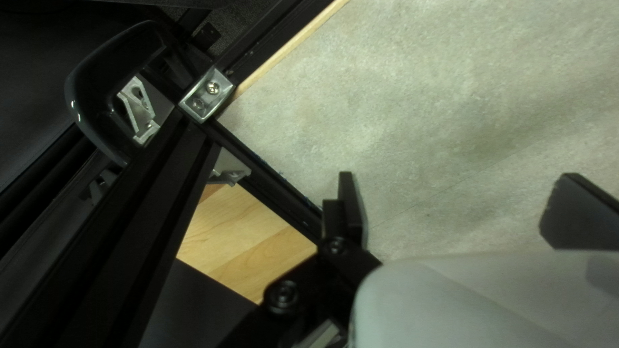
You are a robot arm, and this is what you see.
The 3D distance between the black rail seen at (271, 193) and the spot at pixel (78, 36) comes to 72 cm.
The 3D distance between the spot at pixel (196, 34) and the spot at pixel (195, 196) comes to 103 cm.
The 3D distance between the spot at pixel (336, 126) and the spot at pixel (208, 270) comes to 22 cm.
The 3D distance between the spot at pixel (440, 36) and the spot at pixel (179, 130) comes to 17 cm.
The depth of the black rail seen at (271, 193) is 27 cm.
